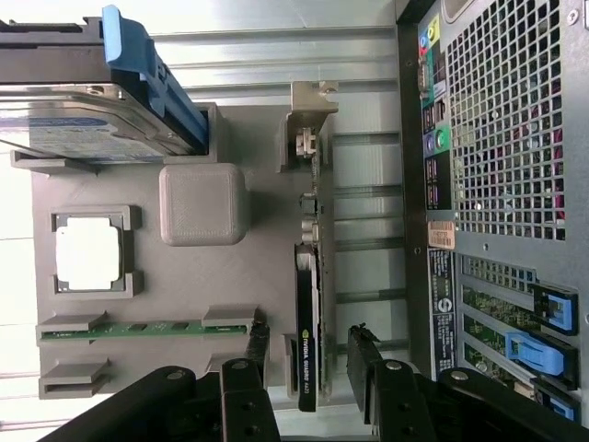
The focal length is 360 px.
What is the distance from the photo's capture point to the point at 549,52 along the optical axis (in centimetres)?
13.7

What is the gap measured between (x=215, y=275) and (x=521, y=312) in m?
0.192

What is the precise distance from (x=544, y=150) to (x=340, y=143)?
0.491ft

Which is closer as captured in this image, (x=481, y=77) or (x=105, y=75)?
(x=105, y=75)

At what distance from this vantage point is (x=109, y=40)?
0.342 ft

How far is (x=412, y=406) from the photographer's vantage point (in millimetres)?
81

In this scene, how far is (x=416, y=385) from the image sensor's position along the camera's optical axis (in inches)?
3.59

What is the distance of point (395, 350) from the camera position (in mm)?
278

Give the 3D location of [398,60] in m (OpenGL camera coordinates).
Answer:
(0.075, 0.117, -0.256)

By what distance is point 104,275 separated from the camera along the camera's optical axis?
247 millimetres

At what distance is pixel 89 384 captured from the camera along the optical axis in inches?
9.61

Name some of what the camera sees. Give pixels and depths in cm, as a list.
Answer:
- holder (231, 316): 25.1 cm

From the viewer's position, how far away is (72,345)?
26.2 cm

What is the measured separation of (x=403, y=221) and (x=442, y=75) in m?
0.100

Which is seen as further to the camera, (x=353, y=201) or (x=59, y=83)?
(x=353, y=201)

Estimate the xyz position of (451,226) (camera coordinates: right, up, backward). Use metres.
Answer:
(0.098, -0.001, -0.224)

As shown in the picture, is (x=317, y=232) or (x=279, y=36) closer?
(x=317, y=232)

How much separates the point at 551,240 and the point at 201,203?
0.445ft
